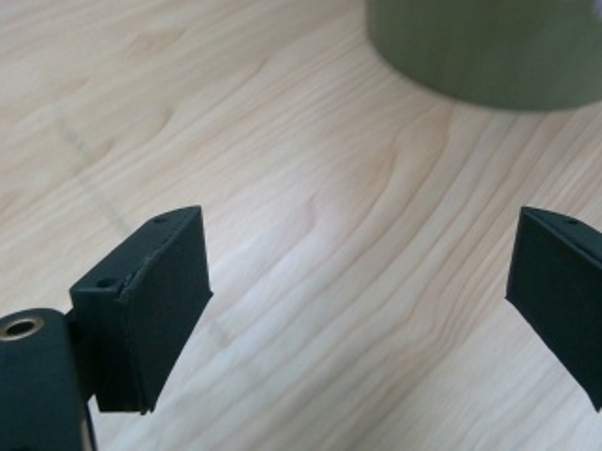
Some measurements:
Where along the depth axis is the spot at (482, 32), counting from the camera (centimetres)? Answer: 17.6 centimetres.
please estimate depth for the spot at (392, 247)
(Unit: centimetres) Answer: 16.6 centimetres.
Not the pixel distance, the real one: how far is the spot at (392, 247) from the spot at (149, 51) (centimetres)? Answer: 19.3 centimetres.
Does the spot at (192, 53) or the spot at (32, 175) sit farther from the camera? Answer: The spot at (192, 53).
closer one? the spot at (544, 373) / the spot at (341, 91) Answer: The spot at (544, 373).
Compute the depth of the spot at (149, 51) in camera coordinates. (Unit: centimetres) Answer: 25.3 centimetres.
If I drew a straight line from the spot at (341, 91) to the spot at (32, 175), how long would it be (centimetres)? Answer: 15.8 centimetres.
